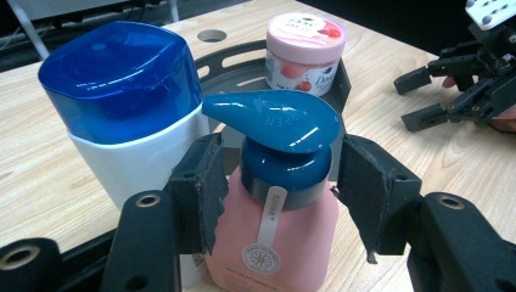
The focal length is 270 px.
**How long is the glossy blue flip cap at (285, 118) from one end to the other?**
Approx. 3.9 centimeters.

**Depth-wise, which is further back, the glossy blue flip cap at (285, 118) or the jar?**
The jar.

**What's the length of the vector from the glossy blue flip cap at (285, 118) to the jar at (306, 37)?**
Approx. 24.6 centimeters.

